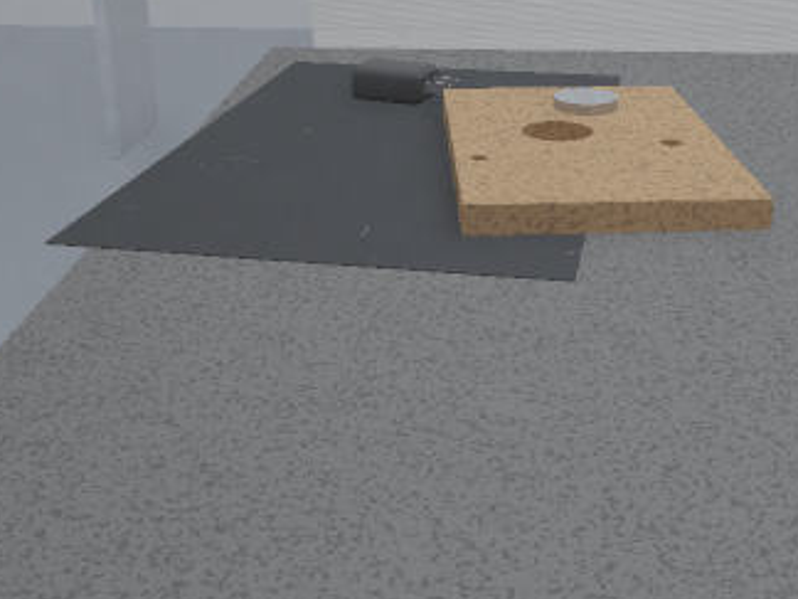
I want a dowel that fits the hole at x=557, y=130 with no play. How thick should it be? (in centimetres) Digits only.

3.6

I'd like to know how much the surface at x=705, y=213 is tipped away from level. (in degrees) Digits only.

88

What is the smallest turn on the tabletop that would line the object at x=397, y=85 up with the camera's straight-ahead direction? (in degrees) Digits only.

65

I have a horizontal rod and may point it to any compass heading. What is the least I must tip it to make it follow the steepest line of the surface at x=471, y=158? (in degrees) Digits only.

1

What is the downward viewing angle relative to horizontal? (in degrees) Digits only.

25

